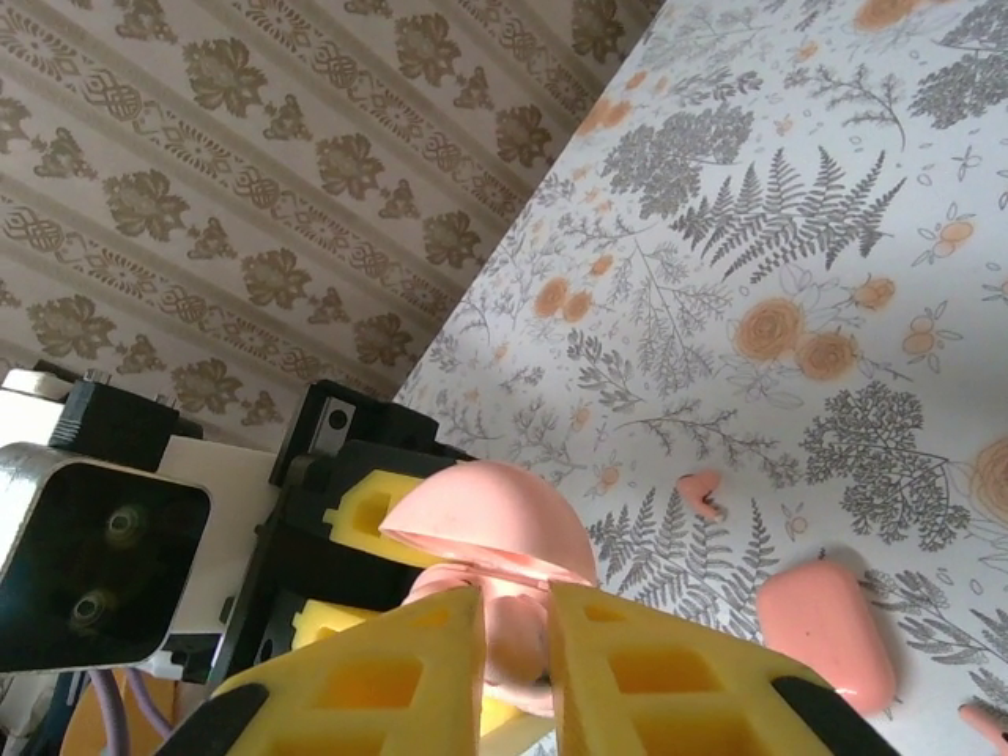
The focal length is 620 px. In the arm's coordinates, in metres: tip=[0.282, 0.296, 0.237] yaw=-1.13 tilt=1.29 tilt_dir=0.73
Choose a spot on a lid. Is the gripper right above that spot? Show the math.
Lid: at (492, 515)
Going straight down, the gripper lands at: (541, 621)
Error right in the image ≈ 0.000 m
Error up in the image ≈ 0.016 m
Image right, in the arm's axes = (cos(yaw), sin(yaw)) = (cos(-1.13), sin(-1.13)) = (0.427, -0.904)
Image up, in the arm's axes = (-sin(yaw), cos(yaw)) = (0.904, 0.427)
Move = error right × image right + error up × image up = 0.000 × (0.427, -0.904) + 0.016 × (0.904, 0.427) = (0.014, 0.007) m
New position = tip + move = (0.282, 0.296) + (0.014, 0.007) = (0.296, 0.303) m
Distance to move = √(0.014² + 0.007²) = 0.016 m
Lined up (within 0.02 m)? 0.016 < 0.02, so yes
